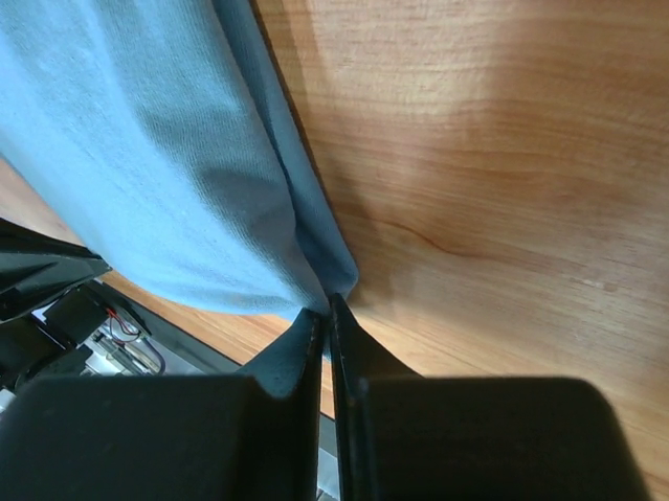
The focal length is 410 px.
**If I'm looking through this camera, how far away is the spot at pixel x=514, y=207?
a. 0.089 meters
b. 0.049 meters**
a

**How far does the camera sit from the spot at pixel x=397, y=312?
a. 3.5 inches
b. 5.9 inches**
b

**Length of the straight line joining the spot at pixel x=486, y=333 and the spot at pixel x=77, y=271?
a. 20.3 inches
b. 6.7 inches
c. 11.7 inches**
c

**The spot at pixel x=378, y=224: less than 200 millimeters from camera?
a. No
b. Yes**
b

